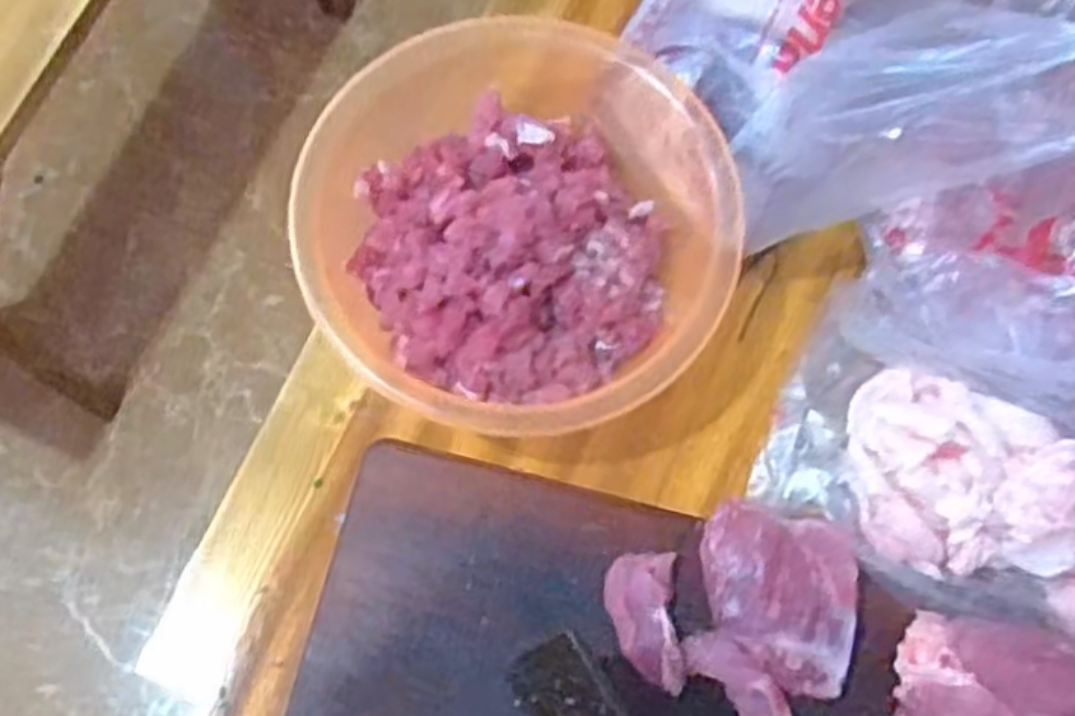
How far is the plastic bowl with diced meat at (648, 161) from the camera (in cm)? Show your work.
Edge pixels: (286, 225), (745, 225)
Actual size ≈ 27.5 cm
Size in the image = 745 − 286 = 459 px
Focal length ≈ 970 px
Distance = focal length × actual size / size in the image = 970 × 27.5 / 459 = 58.1 cm
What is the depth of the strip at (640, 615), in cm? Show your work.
Edge pixels: (653, 553), (666, 693)
Actual size ≈ 7.7 cm
Size in the image = √((666 − 653)² + (693 − 553)²) = 141 px
Distance = focal length × actual size / size in the image = 970 × 7.7 / 141 = 53.0 cm
